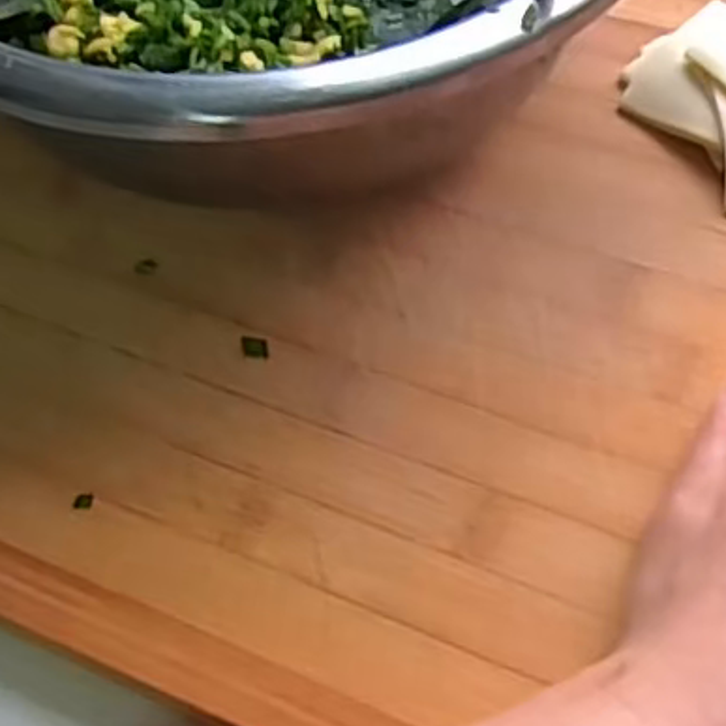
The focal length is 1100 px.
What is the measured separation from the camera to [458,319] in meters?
0.332

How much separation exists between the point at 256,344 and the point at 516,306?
80mm

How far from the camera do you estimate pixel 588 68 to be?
1.259ft

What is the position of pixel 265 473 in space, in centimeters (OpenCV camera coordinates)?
(-2.8, 3.1, 31.3)

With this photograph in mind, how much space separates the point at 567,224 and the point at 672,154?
46 mm

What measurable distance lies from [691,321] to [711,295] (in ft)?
0.040

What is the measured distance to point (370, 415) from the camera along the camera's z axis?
0.318 meters

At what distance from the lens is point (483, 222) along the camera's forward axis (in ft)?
1.156

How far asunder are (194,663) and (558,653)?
0.092m

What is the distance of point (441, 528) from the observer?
0.299 meters

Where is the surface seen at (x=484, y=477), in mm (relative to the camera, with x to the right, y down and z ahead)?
(33, 31, 305)

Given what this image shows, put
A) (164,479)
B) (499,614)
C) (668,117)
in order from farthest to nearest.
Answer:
(668,117) → (164,479) → (499,614)

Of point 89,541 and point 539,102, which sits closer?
point 89,541

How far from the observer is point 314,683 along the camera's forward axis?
283 mm

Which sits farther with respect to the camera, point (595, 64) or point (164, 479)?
point (595, 64)

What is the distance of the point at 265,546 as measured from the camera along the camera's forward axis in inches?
11.84

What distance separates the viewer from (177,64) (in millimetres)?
324

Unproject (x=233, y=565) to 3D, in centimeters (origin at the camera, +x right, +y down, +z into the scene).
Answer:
(-3.4, 5.3, 29.8)

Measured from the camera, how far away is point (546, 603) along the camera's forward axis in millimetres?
285

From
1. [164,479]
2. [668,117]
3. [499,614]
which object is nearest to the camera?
[499,614]

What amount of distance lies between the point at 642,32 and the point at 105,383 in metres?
0.228

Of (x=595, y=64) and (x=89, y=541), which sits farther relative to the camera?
(x=595, y=64)

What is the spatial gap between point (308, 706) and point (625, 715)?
0.084m
